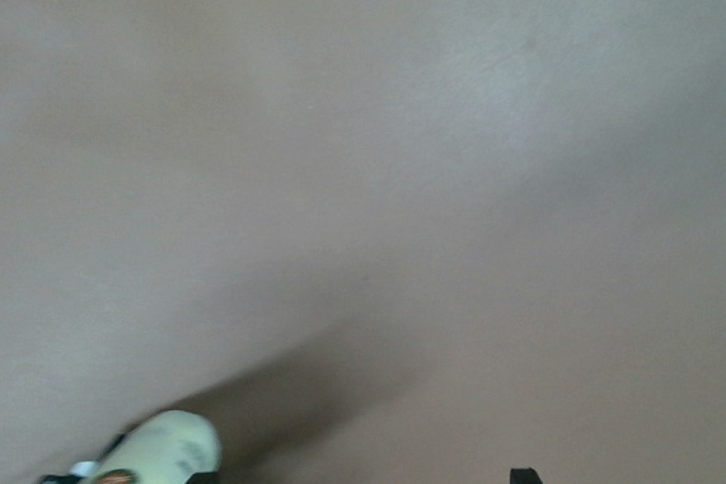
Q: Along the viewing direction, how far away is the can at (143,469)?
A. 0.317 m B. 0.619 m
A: A
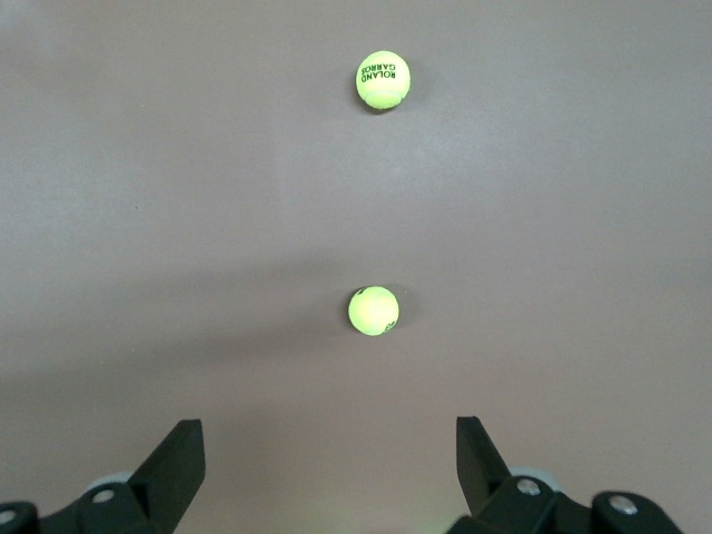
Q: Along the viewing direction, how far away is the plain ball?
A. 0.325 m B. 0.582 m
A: B
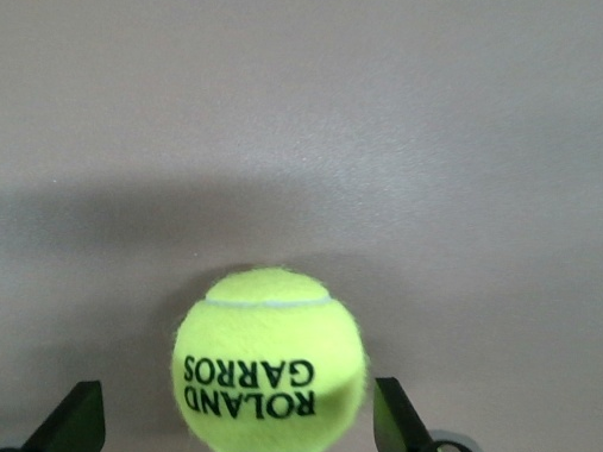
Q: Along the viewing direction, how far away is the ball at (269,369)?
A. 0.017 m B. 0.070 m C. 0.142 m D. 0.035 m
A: C
